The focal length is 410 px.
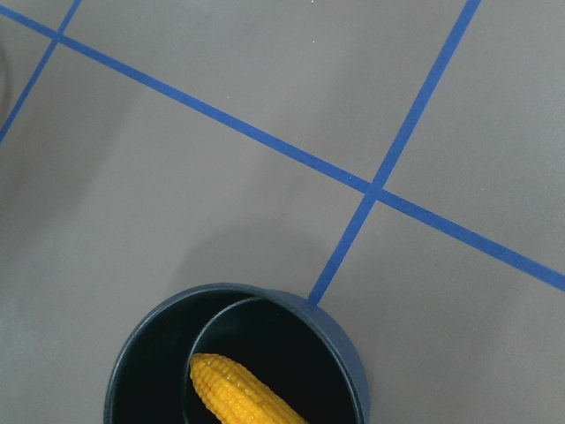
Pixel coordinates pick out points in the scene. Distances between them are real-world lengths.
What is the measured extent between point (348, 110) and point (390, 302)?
0.533 feet

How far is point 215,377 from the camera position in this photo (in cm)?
30.3

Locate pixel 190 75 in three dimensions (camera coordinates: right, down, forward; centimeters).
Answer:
(-9.1, -13.4, 40.3)

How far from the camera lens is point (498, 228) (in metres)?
0.300

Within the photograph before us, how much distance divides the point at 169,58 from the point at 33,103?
175 millimetres

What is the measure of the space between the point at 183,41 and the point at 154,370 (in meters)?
0.311

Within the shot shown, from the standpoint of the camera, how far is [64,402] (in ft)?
1.258

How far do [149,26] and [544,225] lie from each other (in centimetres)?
41.1

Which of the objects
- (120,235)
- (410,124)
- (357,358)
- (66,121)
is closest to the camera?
(357,358)

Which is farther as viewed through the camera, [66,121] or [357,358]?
[66,121]

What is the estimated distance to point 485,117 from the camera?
0.315 meters

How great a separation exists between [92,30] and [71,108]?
0.301ft

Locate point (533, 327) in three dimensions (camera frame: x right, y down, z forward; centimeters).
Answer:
(17.5, 8.1, 28.3)

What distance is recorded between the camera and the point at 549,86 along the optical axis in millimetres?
305

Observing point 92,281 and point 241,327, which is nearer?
point 241,327

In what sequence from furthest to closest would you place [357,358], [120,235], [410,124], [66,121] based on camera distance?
1. [66,121]
2. [120,235]
3. [410,124]
4. [357,358]

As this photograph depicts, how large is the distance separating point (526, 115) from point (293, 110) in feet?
0.605

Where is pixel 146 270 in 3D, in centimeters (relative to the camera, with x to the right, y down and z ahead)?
(-12.7, 5.6, 38.1)

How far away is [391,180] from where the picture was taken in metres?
0.328

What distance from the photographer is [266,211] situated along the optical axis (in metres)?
0.356

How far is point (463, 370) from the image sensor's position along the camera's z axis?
11.46 inches

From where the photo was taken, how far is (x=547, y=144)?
0.981ft

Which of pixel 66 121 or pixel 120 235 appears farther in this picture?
pixel 66 121
